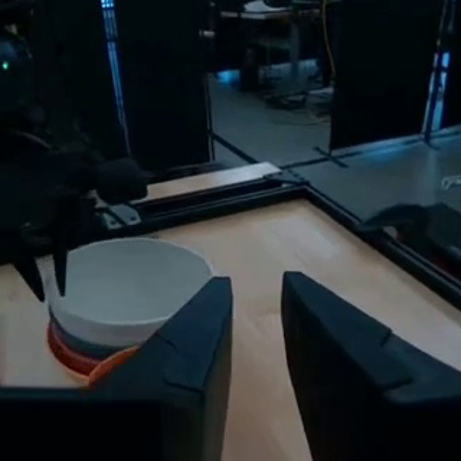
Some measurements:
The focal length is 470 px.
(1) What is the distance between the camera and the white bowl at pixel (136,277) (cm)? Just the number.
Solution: 46.4
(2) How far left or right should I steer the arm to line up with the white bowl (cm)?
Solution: 8.3 to the left
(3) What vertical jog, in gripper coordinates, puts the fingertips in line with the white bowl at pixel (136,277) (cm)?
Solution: 17.1 down
